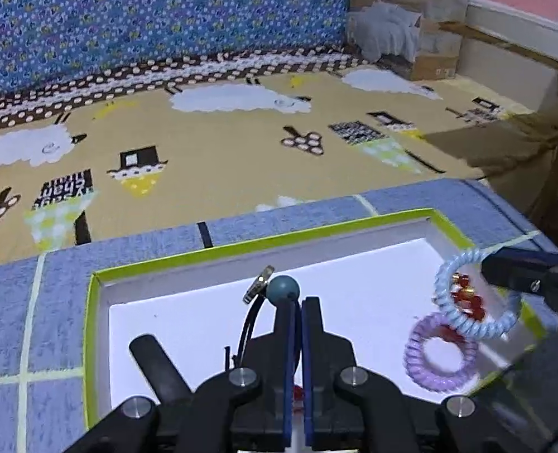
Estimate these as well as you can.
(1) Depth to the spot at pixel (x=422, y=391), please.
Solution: roughly 182 millimetres
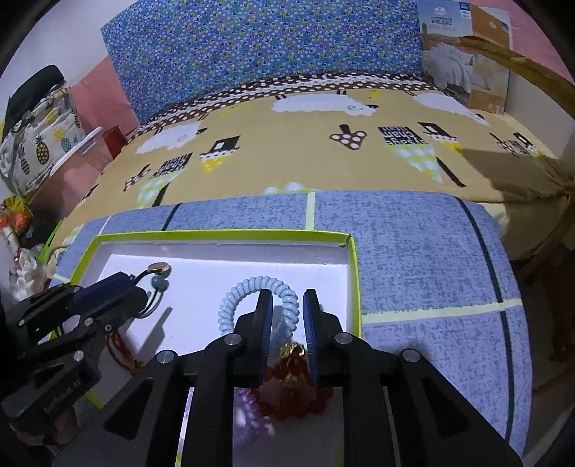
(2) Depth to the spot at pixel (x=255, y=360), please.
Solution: roughly 71 millimetres
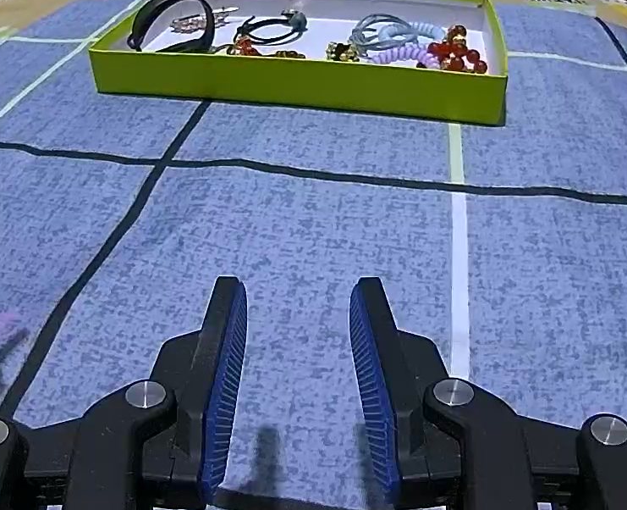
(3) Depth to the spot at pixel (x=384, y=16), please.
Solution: roughly 370 millimetres
